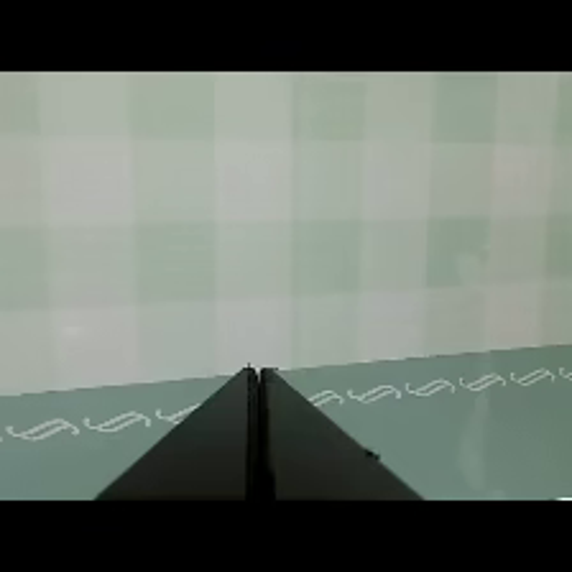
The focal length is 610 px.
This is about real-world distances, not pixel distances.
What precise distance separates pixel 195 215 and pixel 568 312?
0.772 ft

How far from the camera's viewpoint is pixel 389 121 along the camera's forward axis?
12.45 inches

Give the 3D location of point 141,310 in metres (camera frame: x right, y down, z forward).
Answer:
(-0.061, 0.007, 0.298)

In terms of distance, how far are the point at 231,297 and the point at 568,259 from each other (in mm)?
206

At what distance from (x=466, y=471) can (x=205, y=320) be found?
0.617 feet

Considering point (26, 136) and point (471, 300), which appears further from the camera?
point (471, 300)

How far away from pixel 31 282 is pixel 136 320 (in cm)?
5.1

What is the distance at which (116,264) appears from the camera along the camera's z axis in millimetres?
290

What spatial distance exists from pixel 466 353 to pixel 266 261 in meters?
0.134

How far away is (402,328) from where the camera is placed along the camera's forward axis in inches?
13.42

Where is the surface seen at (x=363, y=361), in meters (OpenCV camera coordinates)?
(0.053, 0.036, 0.338)

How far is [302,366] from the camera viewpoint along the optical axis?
1.075 ft

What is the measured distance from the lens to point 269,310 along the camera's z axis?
0.317 m

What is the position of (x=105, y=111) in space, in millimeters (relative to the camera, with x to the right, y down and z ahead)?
(-73, -84, 277)

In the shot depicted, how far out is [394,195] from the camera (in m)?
0.325

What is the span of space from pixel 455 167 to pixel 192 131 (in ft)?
0.473

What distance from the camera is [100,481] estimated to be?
1.006ft

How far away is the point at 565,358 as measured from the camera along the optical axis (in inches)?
14.88

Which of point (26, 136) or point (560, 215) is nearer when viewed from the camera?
point (26, 136)

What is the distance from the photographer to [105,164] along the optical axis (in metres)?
0.281

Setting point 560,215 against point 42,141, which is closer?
point 42,141
